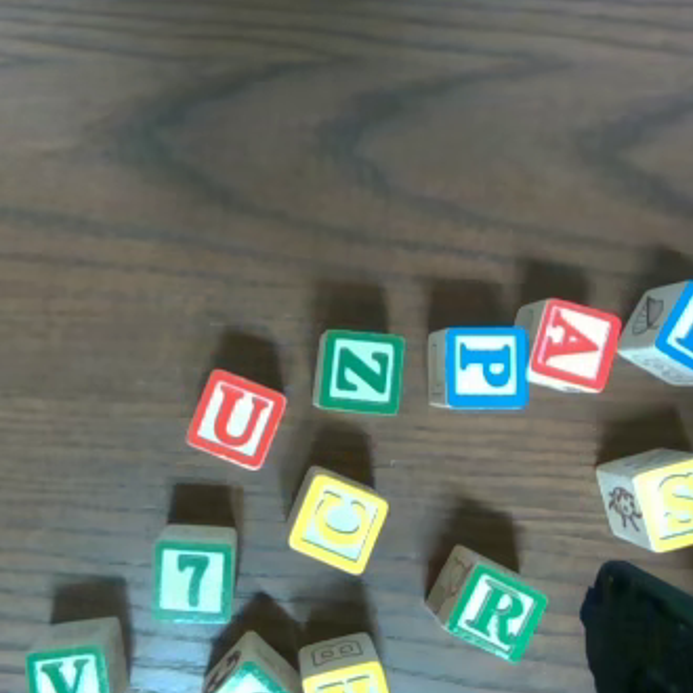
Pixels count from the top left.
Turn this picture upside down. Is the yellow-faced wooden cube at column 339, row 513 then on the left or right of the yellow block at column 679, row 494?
right
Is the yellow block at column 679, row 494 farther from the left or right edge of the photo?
left
